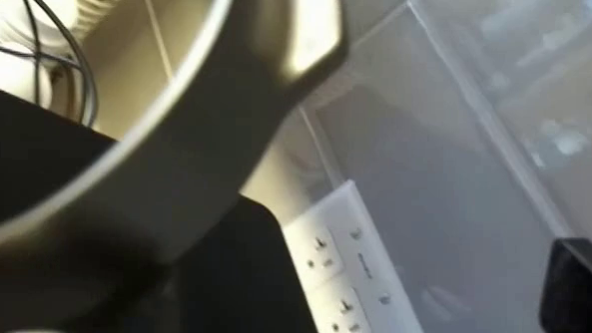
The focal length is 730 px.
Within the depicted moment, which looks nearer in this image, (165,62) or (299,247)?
(299,247)

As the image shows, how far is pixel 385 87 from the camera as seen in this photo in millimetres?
498

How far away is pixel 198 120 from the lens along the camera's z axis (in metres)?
0.126

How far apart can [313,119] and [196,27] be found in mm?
180

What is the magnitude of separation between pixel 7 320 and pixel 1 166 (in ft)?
0.341

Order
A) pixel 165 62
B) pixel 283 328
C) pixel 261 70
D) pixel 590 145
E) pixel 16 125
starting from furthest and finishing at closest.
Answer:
pixel 165 62
pixel 590 145
pixel 283 328
pixel 16 125
pixel 261 70

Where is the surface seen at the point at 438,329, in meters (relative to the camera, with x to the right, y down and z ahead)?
(0.079, 0.092, 0.421)

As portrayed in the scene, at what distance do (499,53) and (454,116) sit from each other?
1.75 inches

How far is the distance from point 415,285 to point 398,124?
4.20 inches

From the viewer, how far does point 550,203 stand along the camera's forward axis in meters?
0.408

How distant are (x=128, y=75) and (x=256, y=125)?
22.42 inches

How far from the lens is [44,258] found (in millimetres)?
124

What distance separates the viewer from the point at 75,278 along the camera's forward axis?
13.2cm

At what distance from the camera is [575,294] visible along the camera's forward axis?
15.4cm

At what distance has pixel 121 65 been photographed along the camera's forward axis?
69.5 centimetres

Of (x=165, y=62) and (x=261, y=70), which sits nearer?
(x=261, y=70)

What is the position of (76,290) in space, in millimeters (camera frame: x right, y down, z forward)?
(-42, 24, 134)

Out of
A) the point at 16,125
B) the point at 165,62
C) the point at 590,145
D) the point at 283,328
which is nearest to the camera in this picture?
the point at 16,125

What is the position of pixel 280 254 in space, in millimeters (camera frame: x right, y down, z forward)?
(-8, 40, 333)

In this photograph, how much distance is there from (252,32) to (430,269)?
32.7cm

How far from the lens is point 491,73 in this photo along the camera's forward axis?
0.452m

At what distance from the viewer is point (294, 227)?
19.54 inches

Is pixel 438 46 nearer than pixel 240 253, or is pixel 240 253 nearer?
pixel 240 253
